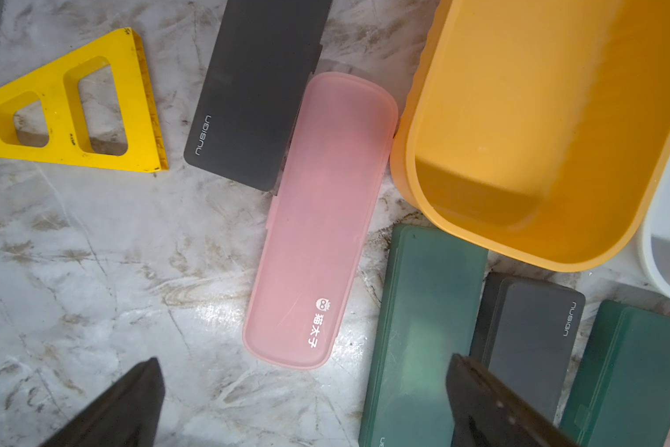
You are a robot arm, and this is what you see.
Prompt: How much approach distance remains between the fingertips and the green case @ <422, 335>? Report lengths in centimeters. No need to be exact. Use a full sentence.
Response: The approach depth from the fingertips to the green case @ <422, 335> is about 10cm.

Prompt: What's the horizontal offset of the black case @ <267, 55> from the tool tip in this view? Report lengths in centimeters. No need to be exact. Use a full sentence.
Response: Centering the tool tip on the black case @ <267, 55> calls for a sideways translation of 3cm left.

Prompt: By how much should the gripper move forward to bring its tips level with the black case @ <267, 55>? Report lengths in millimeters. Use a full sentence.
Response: The axial distance from the jaws to the black case @ <267, 55> is 167mm.

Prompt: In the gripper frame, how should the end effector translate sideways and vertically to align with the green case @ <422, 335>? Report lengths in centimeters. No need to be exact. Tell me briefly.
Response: Go 9cm right and 10cm down.

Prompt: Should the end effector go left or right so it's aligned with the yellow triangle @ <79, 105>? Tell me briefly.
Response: Measured against the claw, the yellow triangle @ <79, 105> lies left.

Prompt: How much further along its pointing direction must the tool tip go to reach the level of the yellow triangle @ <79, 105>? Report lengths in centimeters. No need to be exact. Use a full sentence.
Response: Depth-wise, along the approach, the yellow triangle @ <79, 105> lies in front of the fingers by 17cm.

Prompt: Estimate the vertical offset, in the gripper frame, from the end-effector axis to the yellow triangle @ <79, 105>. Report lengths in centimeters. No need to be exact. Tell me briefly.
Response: Shift 5cm up.

